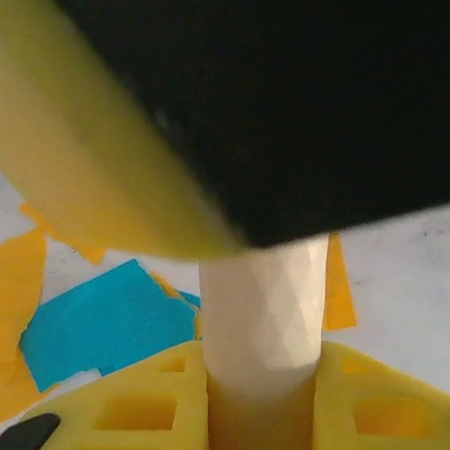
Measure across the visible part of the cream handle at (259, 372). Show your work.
True size ≈ 1.8 cm
Endpoints: (208, 372), (314, 372)
Apparent size = 314 - 208 = 106 px
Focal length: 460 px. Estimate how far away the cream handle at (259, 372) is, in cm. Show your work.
Depth = focal length * true size / apparent size = 460 * 1.8 / 106 = 7.8 cm
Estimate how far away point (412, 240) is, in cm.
25.5
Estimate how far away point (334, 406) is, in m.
0.073
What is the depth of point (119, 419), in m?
0.075
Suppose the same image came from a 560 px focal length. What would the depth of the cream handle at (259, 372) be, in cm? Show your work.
Depth = focal length * true size / apparent size = 560 * 1.8 / 106 = 9.5 cm
